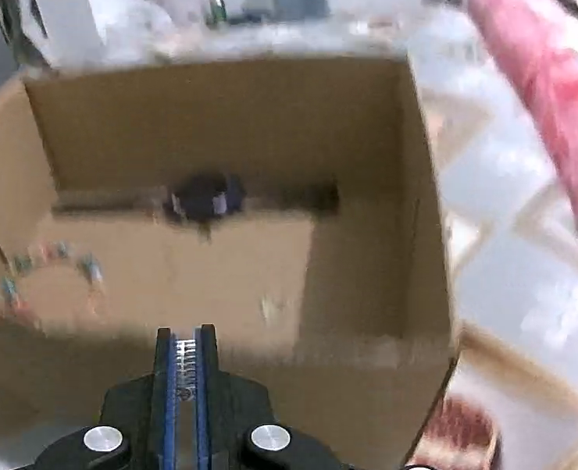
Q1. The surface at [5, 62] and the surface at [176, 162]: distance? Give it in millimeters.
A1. That's roughly 1413 millimeters.

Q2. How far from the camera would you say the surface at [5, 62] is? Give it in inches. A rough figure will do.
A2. Around 52 inches.

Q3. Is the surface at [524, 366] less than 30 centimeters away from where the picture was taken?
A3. Yes.

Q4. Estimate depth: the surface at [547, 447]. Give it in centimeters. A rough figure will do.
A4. Looks like 20 centimeters.

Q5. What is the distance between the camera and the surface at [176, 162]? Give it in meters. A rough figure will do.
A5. Somewhere near 0.33 meters.

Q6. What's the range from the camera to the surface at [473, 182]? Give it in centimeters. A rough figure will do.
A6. Depth: 35 centimeters.

